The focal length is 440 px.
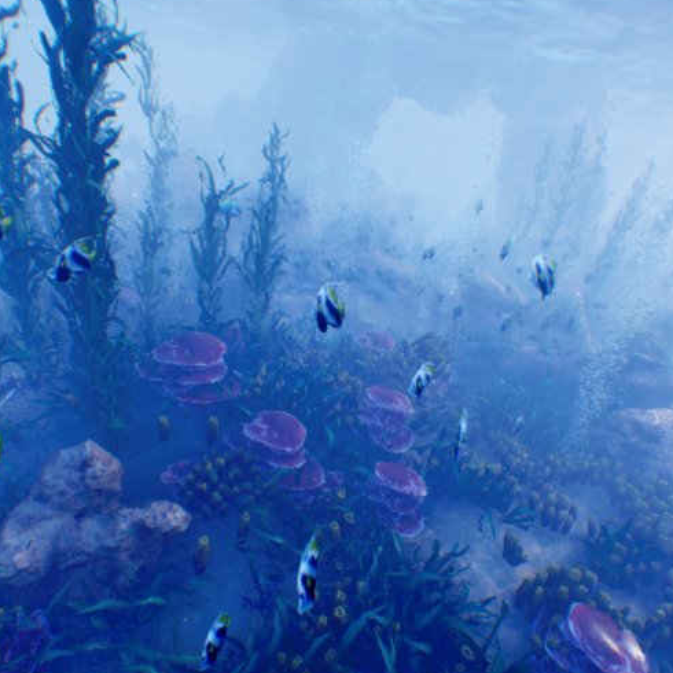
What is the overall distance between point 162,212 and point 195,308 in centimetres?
304

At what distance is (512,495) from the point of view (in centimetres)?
827

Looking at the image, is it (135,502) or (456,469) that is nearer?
(135,502)

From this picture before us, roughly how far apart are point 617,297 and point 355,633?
2376 cm

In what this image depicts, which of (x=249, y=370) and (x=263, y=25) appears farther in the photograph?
(x=263, y=25)

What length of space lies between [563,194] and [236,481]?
19.0 m

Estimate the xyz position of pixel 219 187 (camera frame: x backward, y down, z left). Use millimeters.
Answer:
(-32696, -10689, 8362)

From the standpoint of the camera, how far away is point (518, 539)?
7.58m

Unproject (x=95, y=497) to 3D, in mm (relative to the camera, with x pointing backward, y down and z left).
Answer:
(-6178, 2240, 3307)

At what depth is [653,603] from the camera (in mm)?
6651

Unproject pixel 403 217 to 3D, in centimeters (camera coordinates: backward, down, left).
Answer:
(-4619, -1236, -711)

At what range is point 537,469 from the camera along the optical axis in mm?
9572

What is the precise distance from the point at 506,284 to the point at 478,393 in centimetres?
1036

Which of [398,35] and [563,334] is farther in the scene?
[398,35]

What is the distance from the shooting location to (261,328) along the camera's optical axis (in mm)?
9735

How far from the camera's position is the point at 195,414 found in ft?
27.2

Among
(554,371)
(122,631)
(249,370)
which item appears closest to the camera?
(122,631)

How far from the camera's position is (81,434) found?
776cm

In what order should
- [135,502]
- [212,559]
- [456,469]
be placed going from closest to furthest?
[212,559] → [135,502] → [456,469]

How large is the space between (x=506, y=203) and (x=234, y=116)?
22102 mm

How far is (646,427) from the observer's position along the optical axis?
952 cm

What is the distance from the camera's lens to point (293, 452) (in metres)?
7.45

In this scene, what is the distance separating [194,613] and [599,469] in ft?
28.5
